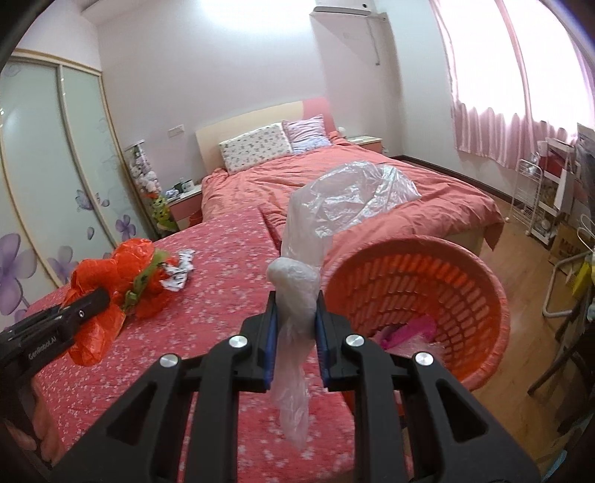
Depth reading at the point at (296, 186) (meters)? Return JSON.
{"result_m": 1.45}
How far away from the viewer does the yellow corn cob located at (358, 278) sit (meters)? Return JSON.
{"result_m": null}
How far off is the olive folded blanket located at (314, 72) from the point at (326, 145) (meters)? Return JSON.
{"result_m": null}
